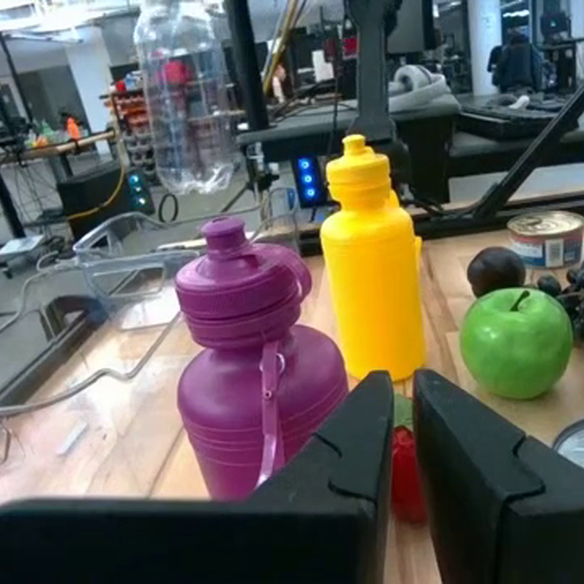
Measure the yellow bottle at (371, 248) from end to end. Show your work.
True span ≈ 19.5 cm
Edge pixels: (352, 137), (395, 378)
Apparent span = √((395 − 352)² + (378 − 137)²) = 245 px
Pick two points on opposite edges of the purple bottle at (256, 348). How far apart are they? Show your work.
True span ≈ 5.7 cm
Edge pixels: (181, 375), (312, 328)
Apparent span = √((312 − 181)² + (375 − 328)²) = 139 px
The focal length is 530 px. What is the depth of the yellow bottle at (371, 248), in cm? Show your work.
Depth = focal length × true span ÷ apparent span = 530 × 19.5 ÷ 245 = 42.2 cm
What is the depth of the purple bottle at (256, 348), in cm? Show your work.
Depth = focal length × true span ÷ apparent span = 530 × 5.7 ÷ 139 = 21.7 cm
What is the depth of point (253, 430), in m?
0.193
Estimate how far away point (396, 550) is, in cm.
28.5
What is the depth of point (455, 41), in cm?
426.5
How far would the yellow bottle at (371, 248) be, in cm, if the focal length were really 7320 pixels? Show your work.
Depth = focal length × true span ÷ apparent span = 7320 × 19.5 ÷ 245 = 582.6 cm
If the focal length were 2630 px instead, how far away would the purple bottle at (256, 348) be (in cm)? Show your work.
Depth = focal length × true span ÷ apparent span = 2630 × 5.7 ÷ 139 = 107.8 cm
